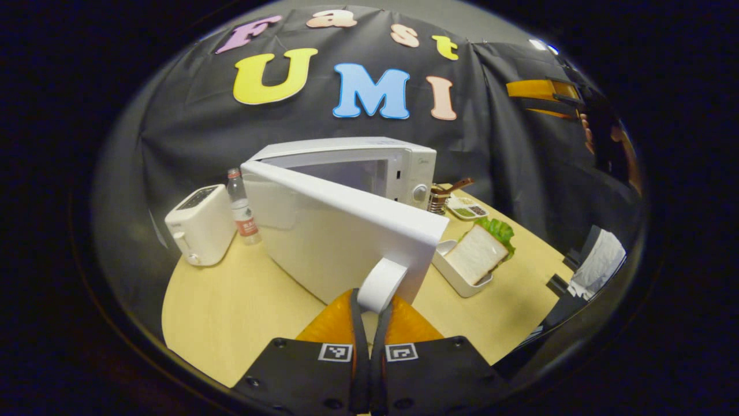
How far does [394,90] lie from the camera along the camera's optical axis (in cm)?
66.9

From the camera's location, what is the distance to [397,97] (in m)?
0.693

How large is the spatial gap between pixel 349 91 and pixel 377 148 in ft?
1.574

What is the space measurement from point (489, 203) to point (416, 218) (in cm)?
118.4

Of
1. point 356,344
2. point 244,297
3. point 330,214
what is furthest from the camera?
point 244,297

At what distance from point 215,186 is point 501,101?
56.49 inches

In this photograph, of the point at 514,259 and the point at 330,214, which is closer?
the point at 330,214

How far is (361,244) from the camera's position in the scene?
14.2cm

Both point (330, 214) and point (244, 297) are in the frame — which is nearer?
point (330, 214)

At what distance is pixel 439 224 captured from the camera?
11.4 centimetres

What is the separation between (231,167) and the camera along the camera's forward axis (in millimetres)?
533

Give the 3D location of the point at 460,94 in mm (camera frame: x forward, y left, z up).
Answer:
(746, -512, 748)

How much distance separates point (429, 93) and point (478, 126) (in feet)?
1.232

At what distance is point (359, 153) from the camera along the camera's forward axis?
391 mm

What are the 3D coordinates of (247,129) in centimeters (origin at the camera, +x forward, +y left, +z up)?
(50.6, 44.9, 34.4)

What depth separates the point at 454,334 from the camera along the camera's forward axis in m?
0.238

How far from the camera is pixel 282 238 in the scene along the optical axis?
0.255 metres

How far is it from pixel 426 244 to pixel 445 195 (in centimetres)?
51.6

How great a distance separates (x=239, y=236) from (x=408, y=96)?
0.948 metres

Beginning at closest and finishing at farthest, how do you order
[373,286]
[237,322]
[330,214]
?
[373,286] → [330,214] → [237,322]

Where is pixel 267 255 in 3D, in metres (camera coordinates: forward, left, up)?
(0.421, 0.270, -0.132)

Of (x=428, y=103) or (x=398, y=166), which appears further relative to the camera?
(x=428, y=103)

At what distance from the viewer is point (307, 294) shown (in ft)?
1.068
